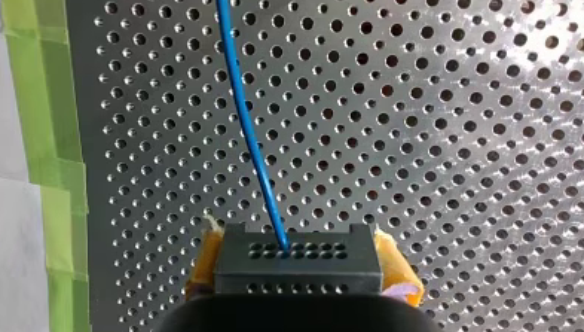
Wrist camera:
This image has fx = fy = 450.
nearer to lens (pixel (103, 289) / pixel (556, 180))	Pixel (556, 180)
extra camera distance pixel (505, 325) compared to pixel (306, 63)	5.1 centimetres
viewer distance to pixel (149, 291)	39.9 centimetres
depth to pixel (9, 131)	36.5 centimetres
